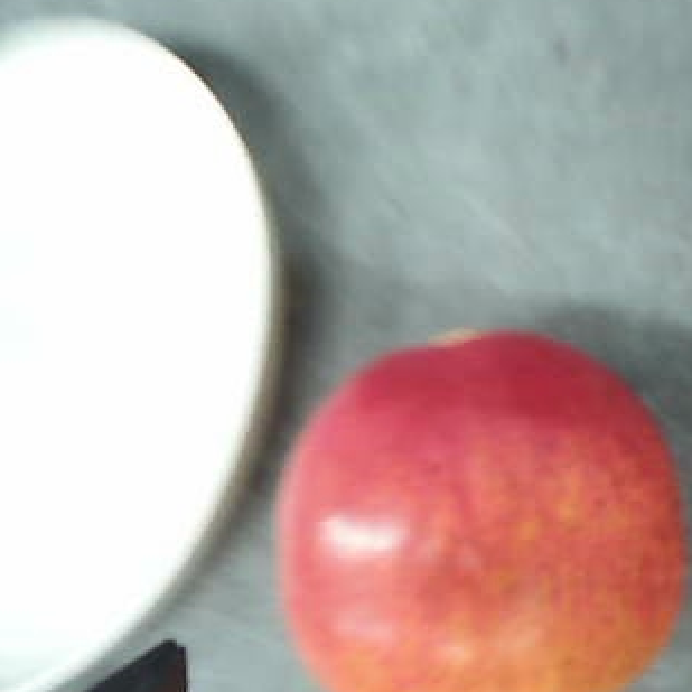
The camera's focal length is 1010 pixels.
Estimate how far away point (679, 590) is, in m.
0.184
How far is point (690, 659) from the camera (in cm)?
21.3
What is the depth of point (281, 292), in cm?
27.3
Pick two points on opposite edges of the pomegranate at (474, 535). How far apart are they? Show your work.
Real size ≈ 7.3 cm
Endpoints: (328, 401), (632, 679)
Apparent size = √((632 − 328)² + (679 − 401)²) = 412 px
